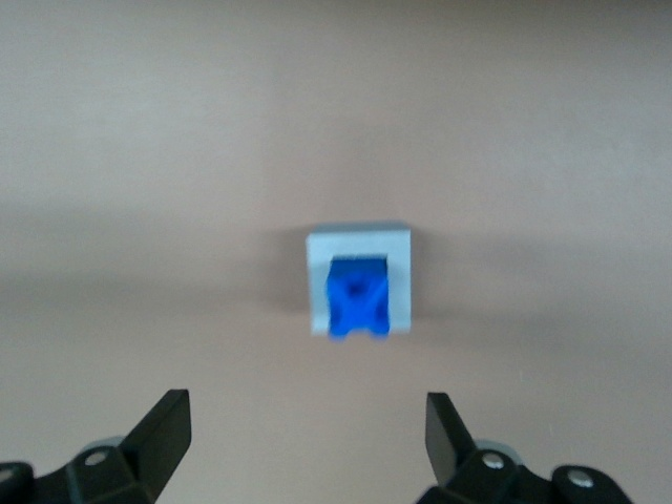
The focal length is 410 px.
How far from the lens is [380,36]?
0.406 metres

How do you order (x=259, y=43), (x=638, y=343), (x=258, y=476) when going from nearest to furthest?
(x=259, y=43) < (x=638, y=343) < (x=258, y=476)

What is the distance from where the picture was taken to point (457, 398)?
1.561 feet

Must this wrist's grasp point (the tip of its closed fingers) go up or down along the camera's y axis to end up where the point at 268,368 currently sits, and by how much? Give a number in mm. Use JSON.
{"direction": "down", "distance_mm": 82}

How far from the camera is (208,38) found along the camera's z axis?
1.347 feet

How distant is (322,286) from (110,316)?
271 mm

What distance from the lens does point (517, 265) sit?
44.6cm

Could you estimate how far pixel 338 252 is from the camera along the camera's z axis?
368 millimetres

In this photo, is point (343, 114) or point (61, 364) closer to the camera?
point (343, 114)

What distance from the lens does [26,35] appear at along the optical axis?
414mm

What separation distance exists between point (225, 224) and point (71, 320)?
0.722 ft

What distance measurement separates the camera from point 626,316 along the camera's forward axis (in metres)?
0.452

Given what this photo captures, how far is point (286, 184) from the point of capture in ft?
1.430

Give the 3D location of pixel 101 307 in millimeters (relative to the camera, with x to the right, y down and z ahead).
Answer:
(-278, 63, 466)

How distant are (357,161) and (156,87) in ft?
0.734

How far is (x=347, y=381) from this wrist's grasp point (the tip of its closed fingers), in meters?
0.336

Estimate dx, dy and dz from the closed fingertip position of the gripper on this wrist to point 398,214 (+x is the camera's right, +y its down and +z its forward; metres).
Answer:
(0.072, -0.094, 0.284)

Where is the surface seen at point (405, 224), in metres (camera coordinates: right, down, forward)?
(0.071, -0.031, 0.440)

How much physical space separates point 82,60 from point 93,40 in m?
0.024

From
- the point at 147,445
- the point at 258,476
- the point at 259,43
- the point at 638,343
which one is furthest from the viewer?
the point at 258,476

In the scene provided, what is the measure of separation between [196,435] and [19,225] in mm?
318

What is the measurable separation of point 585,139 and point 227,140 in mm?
376

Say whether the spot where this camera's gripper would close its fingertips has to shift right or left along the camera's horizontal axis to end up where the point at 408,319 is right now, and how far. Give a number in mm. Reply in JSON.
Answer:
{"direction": "right", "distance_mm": 73}

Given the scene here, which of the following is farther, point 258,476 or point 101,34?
point 258,476

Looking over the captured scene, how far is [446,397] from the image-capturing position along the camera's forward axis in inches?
5.33

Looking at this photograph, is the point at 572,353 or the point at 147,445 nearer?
the point at 147,445

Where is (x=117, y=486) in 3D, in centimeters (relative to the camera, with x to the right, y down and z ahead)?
(-4.8, 5.0, 8.5)
